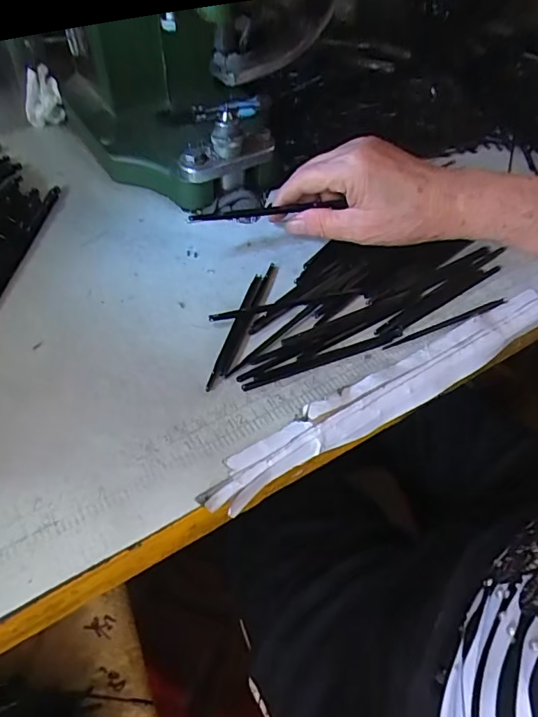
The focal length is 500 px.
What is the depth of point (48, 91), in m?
0.418
